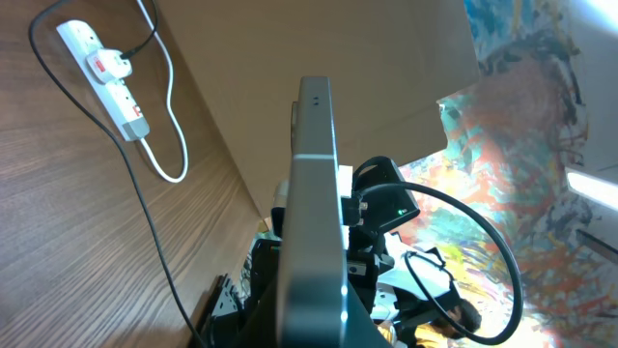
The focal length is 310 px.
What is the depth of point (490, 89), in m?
2.258
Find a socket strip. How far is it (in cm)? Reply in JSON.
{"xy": [78, 35], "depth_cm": 48.9}
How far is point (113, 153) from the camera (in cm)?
50.8
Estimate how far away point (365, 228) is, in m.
0.304
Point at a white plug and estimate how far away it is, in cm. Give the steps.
Pixel: (110, 67)
Edge pixels: (94, 72), (122, 58)
Apparent span = √((122 − 94)² + (72 − 58)²) = 31 px
Actual span ≈ 4.9 cm
Distance from the camera = focal length × actual span ÷ apparent span = 310 × 4.9 ÷ 31 = 49.0 cm
